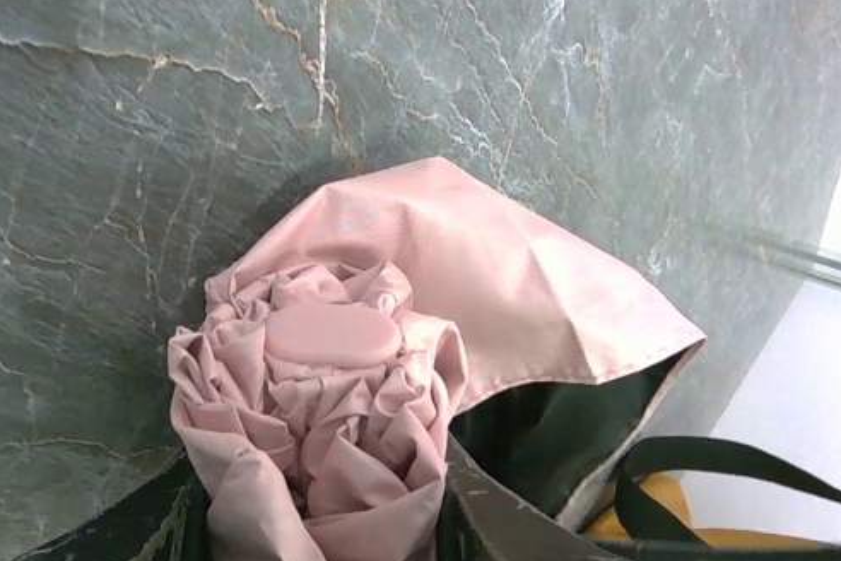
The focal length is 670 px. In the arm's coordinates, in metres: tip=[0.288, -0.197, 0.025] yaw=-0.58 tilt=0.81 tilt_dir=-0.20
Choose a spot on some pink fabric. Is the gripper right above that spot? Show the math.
Pink fabric: at (315, 455)
Where the gripper would land: (262, 395)
Gap right in the picture ~ -0.025 m, after correcting for the viewing angle (in raw pixels, the point is right of the landing spot)
Gap up in the picture ~ 0.027 m, after correcting for the viewing angle (in raw pixels, the point is below the landing spot)
Picture right, in the arm's axes = (cos(yaw), sin(yaw)) = (cos(-0.58), sin(-0.58)) = (0.836, -0.548)
Picture up, in the arm's axes = (-sin(yaw), cos(yaw)) = (0.548, 0.836)
Move = gap right * picture right + gap up * picture up = -0.025 * (0.836, -0.548) + 0.027 * (0.548, 0.836) = (-0.006, 0.036) m
New position = tip + move = (0.288, -0.197) + (-0.006, 0.036) = (0.282, -0.161) m
Length of the move = sqrt((-0.006)**2 + 0.036**2) = 0.036 m
Lined up (within 0.02 m)? 0.036 >= 0.02, so no
